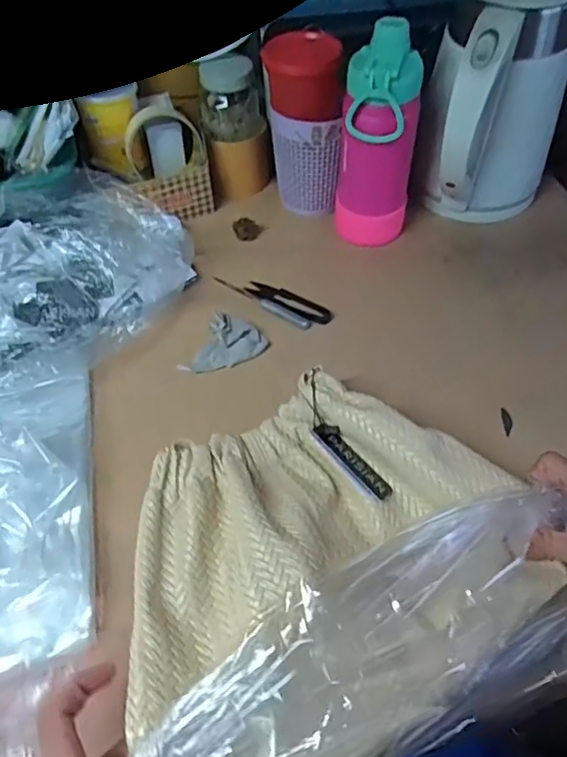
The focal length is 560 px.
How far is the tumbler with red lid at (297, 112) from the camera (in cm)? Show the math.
Opposite edges: (300, 30), (315, 215)
True size ≈ 19.8 cm
Size in the image = √((315 - 300)² + (215 - 30)²) = 186 px
Depth = focal length · true size / size in the image = 560 · 19.8 / 186 = 59.6 cm
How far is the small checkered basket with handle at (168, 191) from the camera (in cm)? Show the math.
Opposite edges: (152, 105), (187, 221)
True size ≈ 13.6 cm
Size in the image = √((187 - 152)² + (221 - 105)²) = 121 px
Depth = focal length · true size / size in the image = 560 · 13.6 / 121 = 62.9 cm
